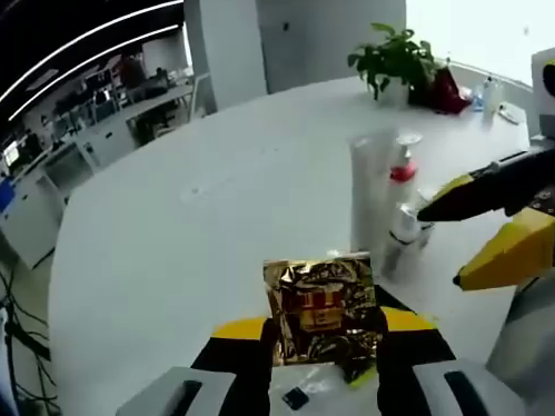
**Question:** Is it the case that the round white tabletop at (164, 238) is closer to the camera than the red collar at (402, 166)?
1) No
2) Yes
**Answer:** 1

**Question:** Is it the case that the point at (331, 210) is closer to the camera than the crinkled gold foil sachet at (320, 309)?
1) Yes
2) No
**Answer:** 2

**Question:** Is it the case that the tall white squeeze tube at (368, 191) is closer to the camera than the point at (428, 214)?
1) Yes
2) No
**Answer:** 2

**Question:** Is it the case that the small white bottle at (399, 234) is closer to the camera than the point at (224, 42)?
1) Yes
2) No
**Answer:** 1

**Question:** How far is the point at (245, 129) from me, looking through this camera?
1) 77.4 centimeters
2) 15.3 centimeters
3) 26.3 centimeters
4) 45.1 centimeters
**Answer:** 1

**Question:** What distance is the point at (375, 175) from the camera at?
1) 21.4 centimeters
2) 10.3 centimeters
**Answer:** 1

